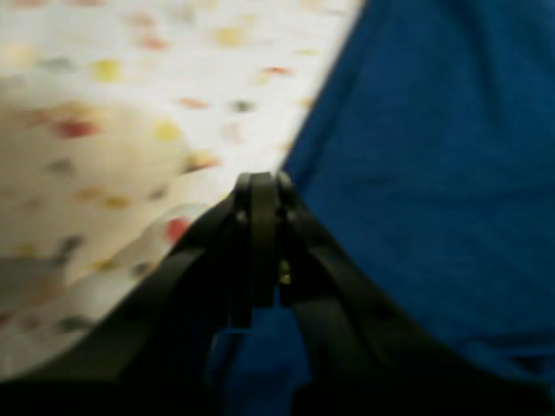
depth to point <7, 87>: 13 cm
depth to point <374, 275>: 17 cm
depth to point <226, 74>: 16 cm
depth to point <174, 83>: 16 cm
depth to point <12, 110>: 13 cm
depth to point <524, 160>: 19 cm
